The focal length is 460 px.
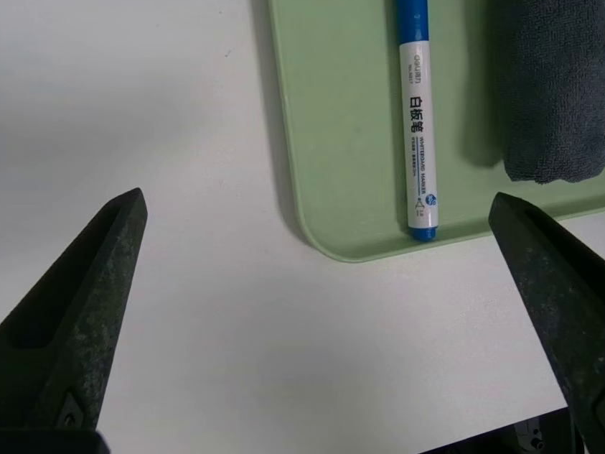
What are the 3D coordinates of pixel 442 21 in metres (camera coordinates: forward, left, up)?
(0.259, -0.078, 0.114)

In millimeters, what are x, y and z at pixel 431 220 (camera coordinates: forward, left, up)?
(259, -71, 3)

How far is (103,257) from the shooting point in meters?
0.091

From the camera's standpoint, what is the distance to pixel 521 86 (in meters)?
0.245

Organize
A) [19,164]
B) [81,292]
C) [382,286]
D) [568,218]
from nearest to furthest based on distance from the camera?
[81,292]
[19,164]
[382,286]
[568,218]

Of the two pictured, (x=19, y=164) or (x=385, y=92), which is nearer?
(x=19, y=164)

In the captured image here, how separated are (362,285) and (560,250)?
0.580ft

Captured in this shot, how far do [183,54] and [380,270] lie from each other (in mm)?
160

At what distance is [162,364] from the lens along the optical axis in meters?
0.247

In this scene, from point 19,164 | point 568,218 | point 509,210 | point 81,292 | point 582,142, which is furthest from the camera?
point 568,218

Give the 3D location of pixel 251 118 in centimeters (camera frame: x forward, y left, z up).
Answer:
(24.0, 2.7, 5.7)

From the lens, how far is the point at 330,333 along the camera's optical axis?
10.72 inches

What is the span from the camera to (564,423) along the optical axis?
0.343 meters

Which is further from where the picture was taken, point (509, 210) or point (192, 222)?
point (192, 222)

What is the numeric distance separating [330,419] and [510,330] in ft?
0.433

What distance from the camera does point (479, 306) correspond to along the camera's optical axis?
29.9 cm

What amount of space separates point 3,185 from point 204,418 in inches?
6.33

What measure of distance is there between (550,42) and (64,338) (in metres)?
0.253

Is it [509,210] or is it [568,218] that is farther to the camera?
[568,218]

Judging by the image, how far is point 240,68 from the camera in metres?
0.234

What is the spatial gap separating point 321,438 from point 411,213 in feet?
0.478

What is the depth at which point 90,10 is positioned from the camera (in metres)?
0.211

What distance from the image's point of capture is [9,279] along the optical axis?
0.219 metres
